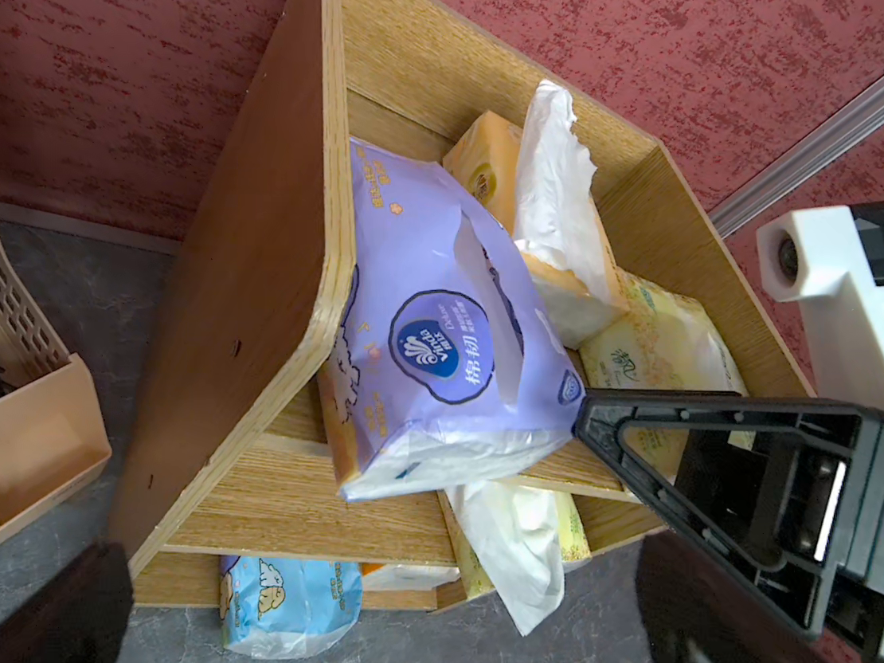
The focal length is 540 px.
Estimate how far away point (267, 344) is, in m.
0.190
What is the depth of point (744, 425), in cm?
17.5
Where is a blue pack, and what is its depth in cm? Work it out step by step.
Location: (287, 601)
Edge pixels: (220, 606), (359, 611)
Size in pixels = √((359 - 220)² + (611 - 606)²) = 139 px
Physical size ≈ 11.1 cm
Distance from the camera = focal length × physical size / size in pixels = 540 × 11.1 / 139 = 43.1 cm
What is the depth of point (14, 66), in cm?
46.3
